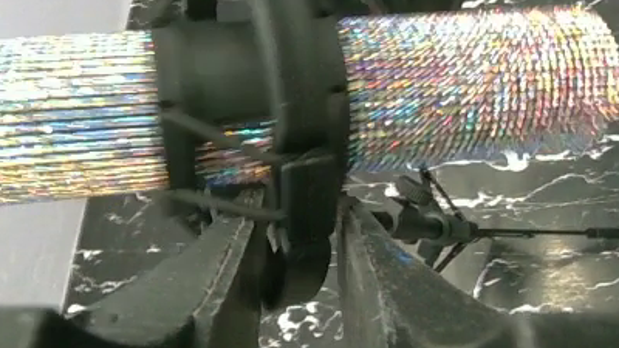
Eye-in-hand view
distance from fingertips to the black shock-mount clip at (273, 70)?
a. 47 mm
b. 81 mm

a

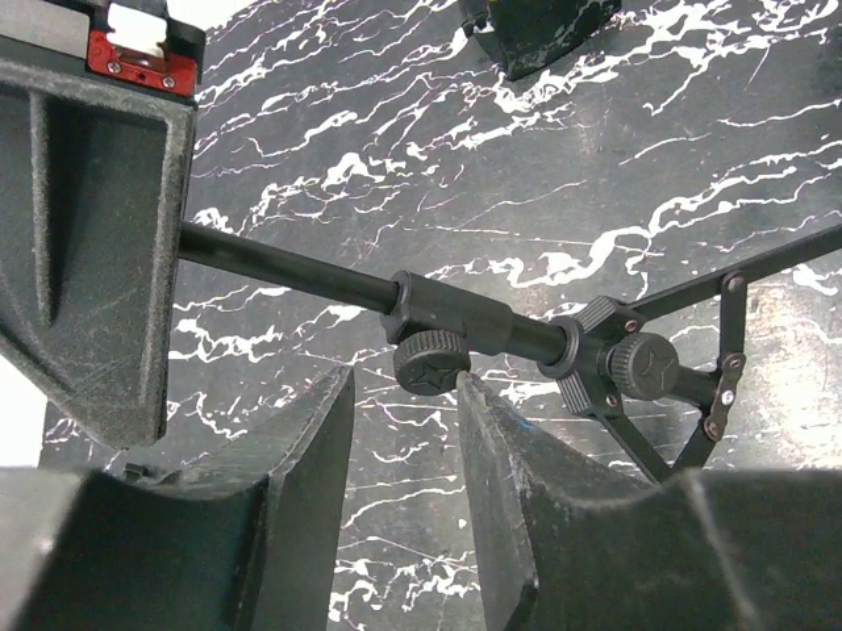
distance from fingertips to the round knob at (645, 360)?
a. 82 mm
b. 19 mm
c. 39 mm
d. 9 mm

a

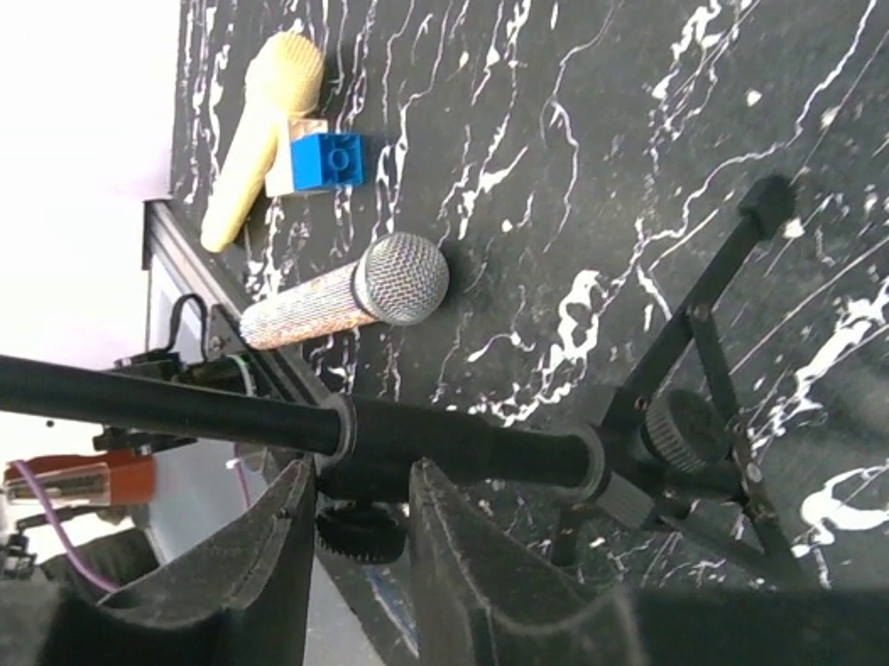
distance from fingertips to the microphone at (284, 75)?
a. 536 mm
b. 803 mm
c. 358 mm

c

